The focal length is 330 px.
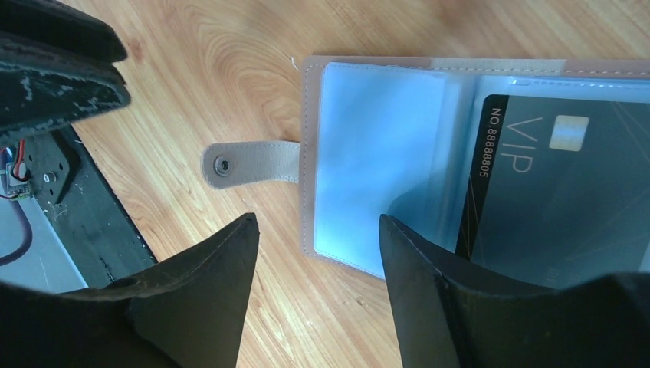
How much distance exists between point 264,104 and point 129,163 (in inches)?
5.60

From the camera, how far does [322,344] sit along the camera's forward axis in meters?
0.196

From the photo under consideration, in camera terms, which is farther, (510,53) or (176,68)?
(176,68)

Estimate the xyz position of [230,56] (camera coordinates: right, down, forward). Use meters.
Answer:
(-0.050, -0.069, 0.179)

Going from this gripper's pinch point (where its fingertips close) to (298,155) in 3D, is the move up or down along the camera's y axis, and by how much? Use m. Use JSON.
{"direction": "up", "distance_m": 0.032}

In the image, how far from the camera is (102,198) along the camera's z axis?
28.1cm

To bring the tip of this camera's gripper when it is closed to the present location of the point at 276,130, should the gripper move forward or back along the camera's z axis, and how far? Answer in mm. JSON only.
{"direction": "forward", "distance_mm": 26}

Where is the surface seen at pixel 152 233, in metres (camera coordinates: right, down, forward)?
(-0.133, 0.040, 0.258)

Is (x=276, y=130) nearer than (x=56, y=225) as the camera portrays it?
Yes

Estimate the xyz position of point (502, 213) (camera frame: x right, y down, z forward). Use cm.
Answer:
(6.6, 1.1, 11.9)

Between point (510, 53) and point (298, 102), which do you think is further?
point (298, 102)

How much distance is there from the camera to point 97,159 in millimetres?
274

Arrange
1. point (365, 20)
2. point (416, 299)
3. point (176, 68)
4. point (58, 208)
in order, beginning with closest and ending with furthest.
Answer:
point (416, 299) → point (365, 20) → point (176, 68) → point (58, 208)

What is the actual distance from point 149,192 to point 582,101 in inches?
10.19

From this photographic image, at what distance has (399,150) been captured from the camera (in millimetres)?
137

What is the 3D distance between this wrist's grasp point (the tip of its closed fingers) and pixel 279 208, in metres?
0.042

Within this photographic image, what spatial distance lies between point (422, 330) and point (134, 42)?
0.778 ft

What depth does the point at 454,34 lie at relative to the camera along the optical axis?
0.407 feet

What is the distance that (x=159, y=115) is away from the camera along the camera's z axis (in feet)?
0.722

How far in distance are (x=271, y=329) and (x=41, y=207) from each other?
0.292 meters

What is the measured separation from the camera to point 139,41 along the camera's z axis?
213 mm

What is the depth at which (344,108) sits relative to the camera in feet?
0.476

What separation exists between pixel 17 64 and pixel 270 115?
0.113 meters

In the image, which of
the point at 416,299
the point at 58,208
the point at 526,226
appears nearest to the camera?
the point at 416,299

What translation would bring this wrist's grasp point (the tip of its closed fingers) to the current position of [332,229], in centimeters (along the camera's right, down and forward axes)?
(1.1, 0.6, 1.8)

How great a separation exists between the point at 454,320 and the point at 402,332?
0.165ft

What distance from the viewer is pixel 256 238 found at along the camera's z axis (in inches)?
5.50
